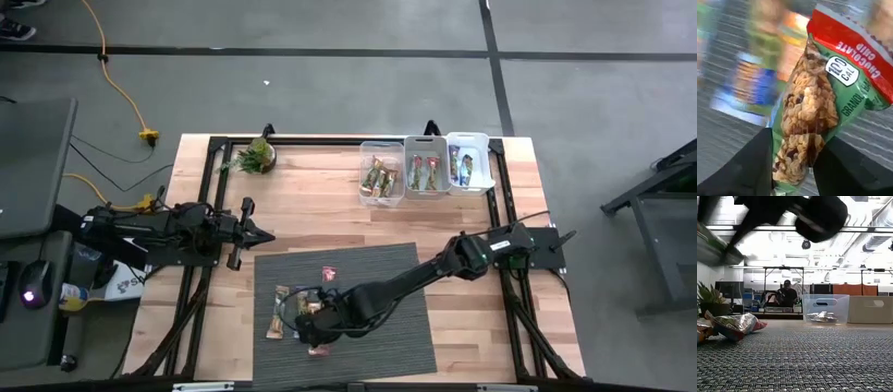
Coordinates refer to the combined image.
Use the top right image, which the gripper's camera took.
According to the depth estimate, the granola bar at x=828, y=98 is 0.085 m from the camera.
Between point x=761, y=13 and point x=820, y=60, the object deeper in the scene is point x=761, y=13.
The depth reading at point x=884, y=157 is 0.176 m.
